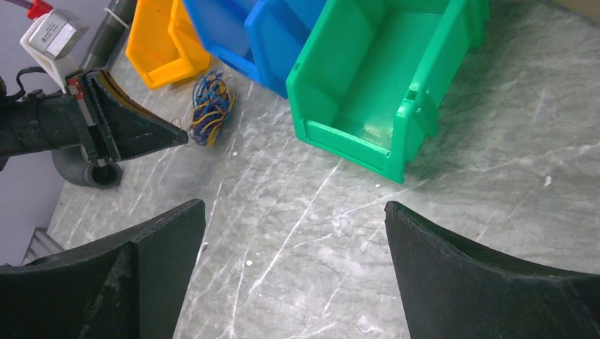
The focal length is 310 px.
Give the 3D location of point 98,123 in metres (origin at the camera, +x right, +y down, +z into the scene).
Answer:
(-0.218, -0.047, 0.321)

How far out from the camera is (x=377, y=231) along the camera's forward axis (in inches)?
11.08

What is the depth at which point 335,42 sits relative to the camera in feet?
0.958

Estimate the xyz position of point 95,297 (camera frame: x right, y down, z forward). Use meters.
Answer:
(-0.050, 0.031, 0.072)

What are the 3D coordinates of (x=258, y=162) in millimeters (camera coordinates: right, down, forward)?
(-58, -7, 381)

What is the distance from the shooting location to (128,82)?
634 mm

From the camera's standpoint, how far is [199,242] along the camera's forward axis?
142 mm

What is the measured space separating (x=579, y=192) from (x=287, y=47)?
27.6 cm

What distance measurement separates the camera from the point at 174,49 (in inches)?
21.70

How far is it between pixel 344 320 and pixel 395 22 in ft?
0.992

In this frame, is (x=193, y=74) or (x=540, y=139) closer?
(x=540, y=139)

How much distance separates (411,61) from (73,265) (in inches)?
12.21

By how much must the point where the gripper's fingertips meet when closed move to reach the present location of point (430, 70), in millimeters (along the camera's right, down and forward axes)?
(91, -86, 60)

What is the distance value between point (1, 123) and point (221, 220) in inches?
9.55

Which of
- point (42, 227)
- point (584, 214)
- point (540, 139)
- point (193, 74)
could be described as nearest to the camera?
point (584, 214)

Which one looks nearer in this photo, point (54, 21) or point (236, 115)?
point (54, 21)

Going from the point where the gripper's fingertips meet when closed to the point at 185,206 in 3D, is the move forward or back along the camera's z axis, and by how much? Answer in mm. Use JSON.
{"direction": "back", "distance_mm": 21}

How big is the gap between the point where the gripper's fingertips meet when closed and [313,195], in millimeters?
179

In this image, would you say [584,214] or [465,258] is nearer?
[465,258]

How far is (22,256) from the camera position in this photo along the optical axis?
2.279ft

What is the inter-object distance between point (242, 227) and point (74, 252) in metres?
0.292

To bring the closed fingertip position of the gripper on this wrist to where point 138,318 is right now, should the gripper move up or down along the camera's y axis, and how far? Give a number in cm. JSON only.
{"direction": "down", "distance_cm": 2.6}

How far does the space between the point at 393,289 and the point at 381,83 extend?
199 millimetres

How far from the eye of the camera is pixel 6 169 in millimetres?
644

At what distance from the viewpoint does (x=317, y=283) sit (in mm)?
300

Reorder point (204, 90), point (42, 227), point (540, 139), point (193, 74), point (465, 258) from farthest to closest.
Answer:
point (42, 227) > point (193, 74) > point (204, 90) > point (540, 139) > point (465, 258)

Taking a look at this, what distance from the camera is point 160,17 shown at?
1.744 feet
